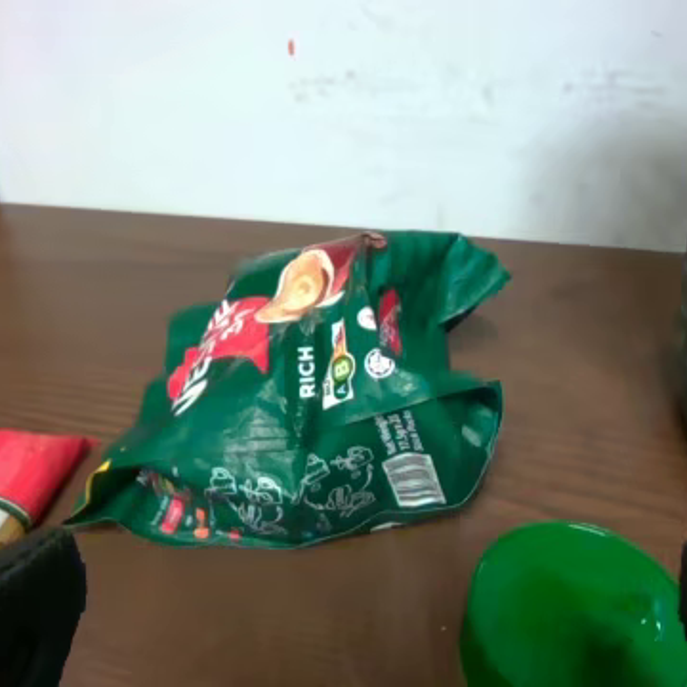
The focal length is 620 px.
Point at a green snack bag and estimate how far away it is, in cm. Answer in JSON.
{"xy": [310, 437], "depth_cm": 27.2}
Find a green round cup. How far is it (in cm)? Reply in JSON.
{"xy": [573, 623], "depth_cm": 18.0}
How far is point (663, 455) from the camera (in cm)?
35.5
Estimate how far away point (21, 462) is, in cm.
31.2
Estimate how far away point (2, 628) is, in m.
0.079
